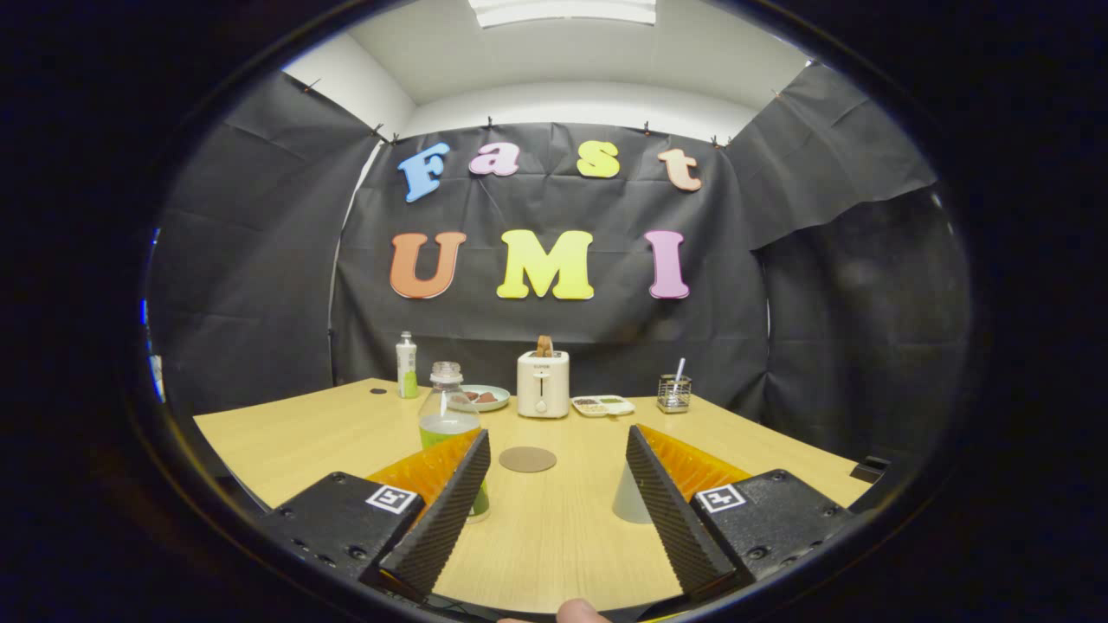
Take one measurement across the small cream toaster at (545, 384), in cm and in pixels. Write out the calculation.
True size ≈ 12.2 cm
Edge pixels: (517, 384), (568, 384)
Apparent size = 568 - 517 = 51 px
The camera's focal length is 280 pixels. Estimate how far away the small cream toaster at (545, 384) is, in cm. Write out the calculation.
Depth = focal length · true size / apparent size = 280 · 12.2 / 51 = 67.0 cm
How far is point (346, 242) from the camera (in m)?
0.896
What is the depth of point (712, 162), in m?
0.971
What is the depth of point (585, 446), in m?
0.460
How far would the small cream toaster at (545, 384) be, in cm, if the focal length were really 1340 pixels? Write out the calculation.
Depth = focal length · true size / apparent size = 1340 · 12.2 / 51 = 320.5 cm
